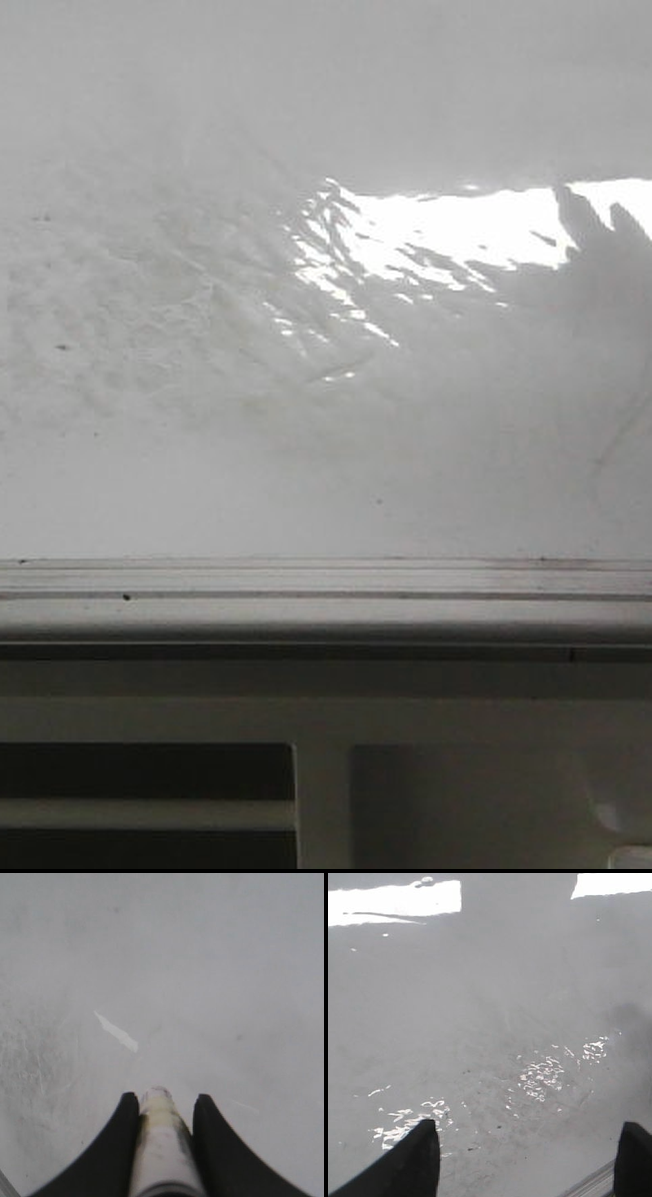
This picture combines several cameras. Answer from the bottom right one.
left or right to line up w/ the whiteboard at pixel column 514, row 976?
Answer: Measured against the claw, the whiteboard at pixel column 514, row 976 lies left.
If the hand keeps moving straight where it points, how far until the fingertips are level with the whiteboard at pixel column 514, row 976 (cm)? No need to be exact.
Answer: To be level with the whiteboard at pixel column 514, row 976, the gripper must still advance 21cm.
